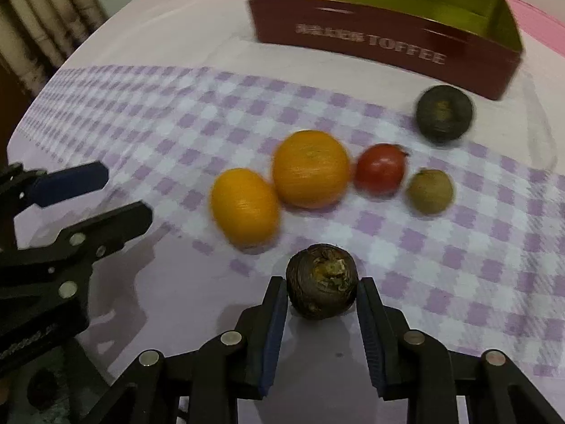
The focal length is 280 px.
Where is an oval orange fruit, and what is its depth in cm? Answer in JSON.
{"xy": [245, 206], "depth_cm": 12.4}
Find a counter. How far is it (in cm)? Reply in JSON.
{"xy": [526, 251], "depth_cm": 13.7}
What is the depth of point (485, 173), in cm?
15.9
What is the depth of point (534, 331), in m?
0.11
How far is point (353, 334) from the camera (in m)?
0.13
